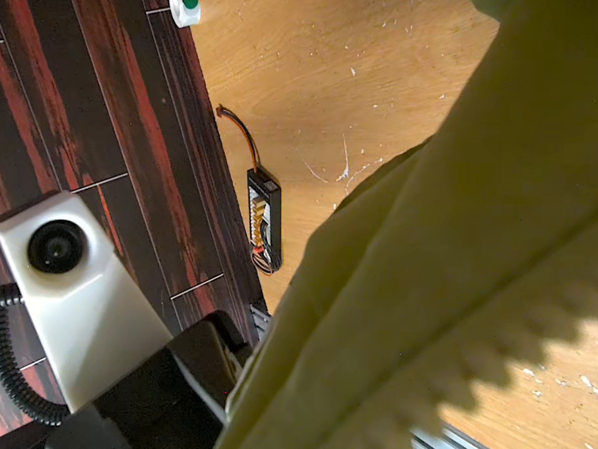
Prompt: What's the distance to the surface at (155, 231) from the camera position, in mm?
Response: I'd estimate 758 mm.

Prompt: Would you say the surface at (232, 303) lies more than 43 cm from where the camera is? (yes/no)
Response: Yes

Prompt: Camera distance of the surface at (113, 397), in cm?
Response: Somewhere near 15.1 cm.

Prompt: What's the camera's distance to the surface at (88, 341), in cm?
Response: 16.0 cm.

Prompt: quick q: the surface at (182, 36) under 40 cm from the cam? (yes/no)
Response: No

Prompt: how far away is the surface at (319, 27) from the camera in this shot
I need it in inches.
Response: 17.1 in from the camera.

